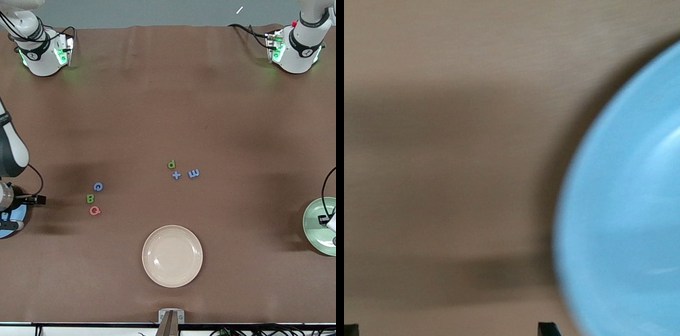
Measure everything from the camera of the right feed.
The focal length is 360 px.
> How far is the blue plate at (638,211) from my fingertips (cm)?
Something like 11.2 cm.
